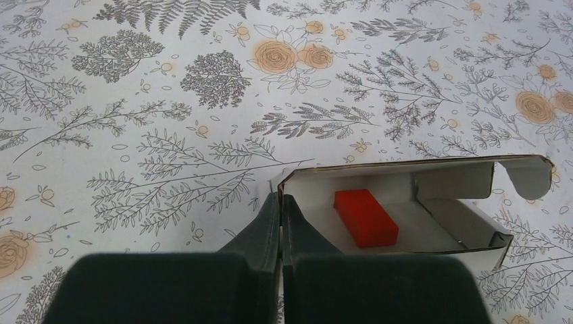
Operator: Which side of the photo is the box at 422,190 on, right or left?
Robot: Right.
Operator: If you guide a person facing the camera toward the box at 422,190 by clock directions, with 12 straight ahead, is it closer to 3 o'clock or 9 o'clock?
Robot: 9 o'clock.
